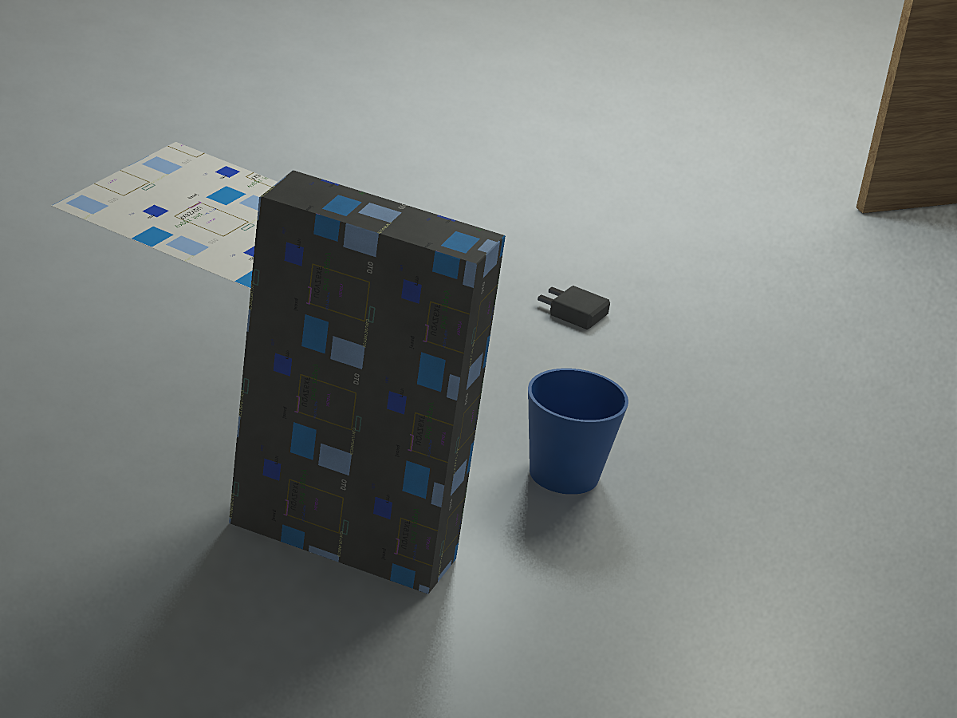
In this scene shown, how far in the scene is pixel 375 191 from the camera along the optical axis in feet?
8.310

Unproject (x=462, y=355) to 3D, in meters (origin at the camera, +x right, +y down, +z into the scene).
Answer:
(-0.012, -0.003, 1.808)

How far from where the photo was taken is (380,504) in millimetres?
1899

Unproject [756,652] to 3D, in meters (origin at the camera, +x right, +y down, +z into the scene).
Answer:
(0.223, 0.235, 1.911)

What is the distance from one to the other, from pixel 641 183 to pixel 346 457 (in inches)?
33.14

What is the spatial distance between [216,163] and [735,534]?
78.7 cm

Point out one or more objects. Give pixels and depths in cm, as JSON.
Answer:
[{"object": "box", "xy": [362, 377], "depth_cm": 185.3}, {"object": "plug", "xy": [576, 306], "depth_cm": 233.2}]

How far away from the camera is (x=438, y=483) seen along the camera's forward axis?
6.129 feet

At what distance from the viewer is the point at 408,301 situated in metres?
1.805

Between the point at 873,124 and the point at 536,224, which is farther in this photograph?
the point at 873,124

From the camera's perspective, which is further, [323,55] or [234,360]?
[323,55]

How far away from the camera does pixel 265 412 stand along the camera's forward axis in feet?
6.247

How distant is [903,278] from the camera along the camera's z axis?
251.6 centimetres

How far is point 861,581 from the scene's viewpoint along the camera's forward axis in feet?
6.615

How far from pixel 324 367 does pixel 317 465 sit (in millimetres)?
91

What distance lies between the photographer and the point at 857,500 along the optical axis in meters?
2.127

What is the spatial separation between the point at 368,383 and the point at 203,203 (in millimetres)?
660

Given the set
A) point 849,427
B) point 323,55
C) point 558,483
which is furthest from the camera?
point 323,55
